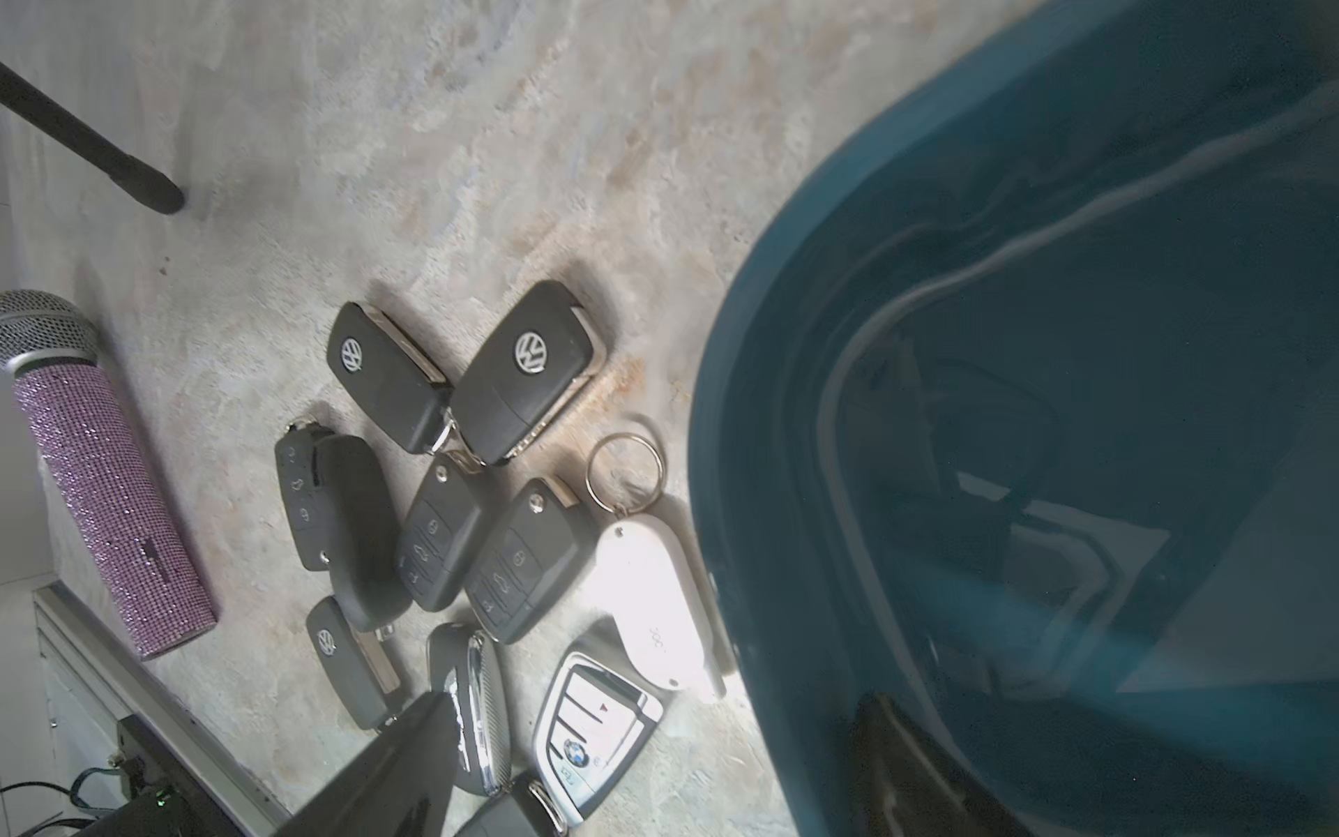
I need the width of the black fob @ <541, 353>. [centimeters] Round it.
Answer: 4
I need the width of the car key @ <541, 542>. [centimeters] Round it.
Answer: 4
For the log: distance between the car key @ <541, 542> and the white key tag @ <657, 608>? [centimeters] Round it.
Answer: 5
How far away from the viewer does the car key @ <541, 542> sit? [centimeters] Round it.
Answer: 17
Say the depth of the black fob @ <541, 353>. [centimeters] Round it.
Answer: 15
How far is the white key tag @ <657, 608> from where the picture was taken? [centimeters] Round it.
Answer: 16
